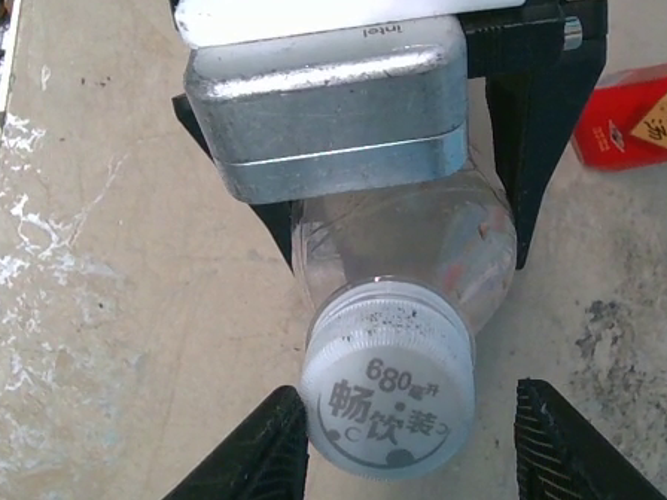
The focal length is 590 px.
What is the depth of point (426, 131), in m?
0.088
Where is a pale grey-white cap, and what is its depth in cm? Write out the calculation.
Location: (386, 381)
Edges: (386, 280), (386, 478)
Size in the image = 478 - 280 = 198 px
Real size ≈ 3.4 cm
Distance = focal length · real size / size in the image = 590 · 3.4 / 198 = 10.1 cm
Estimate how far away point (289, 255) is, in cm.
18.4
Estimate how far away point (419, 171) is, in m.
0.093
